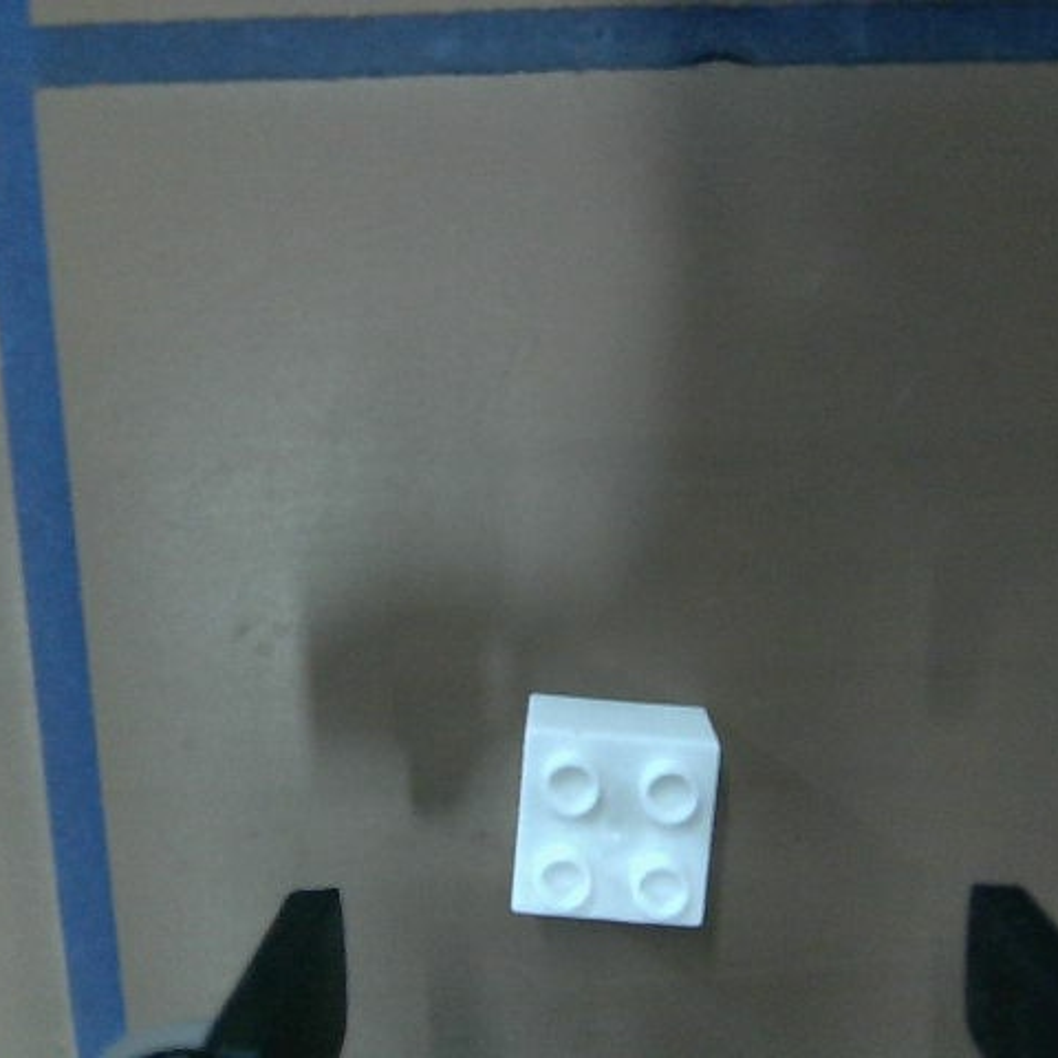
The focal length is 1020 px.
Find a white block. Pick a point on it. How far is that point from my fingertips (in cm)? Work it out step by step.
Where the fingertips would meet: pixel (660, 899), depth: about 16.0 cm
White block: pixel (616, 810), depth: about 16.7 cm
Ahead = object depth - fingertip depth = 16.7 - 16.0 = 0.7 cm
Right of the fingertips: about -0.7 cm
Down from the fingertips: about -1.2 cm
Total distance = sqrt(ahead^2 + right^2 + down^2) = sqrt(0.7^2 + (-0.7)^2 + (-1.2)^2) = 1.6 cm
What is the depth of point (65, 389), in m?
0.18
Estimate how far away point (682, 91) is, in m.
0.17
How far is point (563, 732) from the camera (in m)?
0.17
